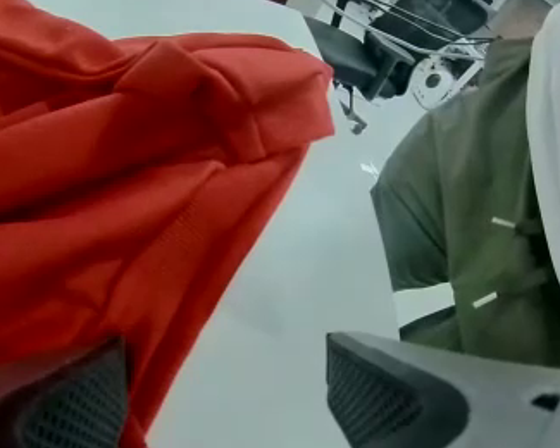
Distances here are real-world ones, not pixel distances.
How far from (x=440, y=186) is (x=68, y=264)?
35.0cm

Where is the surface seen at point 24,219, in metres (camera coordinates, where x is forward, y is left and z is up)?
(0.075, 0.102, 0.001)

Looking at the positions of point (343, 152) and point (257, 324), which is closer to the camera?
point (257, 324)

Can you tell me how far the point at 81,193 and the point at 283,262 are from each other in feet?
0.359

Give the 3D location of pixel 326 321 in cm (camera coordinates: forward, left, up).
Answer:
(14.6, -2.7, -5.5)

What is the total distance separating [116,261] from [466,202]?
30.2 centimetres

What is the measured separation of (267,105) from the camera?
0.120 m

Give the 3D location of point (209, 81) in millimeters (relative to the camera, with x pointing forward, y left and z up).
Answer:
(106, 30, 65)

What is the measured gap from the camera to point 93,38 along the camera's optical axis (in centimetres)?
9.2

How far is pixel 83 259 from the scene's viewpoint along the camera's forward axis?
80 millimetres

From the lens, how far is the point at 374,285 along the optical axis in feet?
0.565

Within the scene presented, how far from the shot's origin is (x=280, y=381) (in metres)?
0.121

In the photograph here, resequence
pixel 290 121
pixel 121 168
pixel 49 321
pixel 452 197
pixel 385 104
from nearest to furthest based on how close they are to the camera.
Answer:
1. pixel 49 321
2. pixel 121 168
3. pixel 290 121
4. pixel 452 197
5. pixel 385 104

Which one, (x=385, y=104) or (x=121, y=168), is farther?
(x=385, y=104)

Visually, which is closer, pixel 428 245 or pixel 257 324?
pixel 257 324

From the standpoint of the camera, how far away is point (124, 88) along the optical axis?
9.3 centimetres

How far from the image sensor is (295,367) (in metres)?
0.127

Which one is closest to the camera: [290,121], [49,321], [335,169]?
[49,321]

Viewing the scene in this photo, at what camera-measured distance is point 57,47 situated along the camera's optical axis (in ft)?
0.271

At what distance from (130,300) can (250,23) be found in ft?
1.079

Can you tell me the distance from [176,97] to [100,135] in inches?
1.51

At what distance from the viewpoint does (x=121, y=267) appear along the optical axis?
8.8 cm

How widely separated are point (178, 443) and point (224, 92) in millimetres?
160
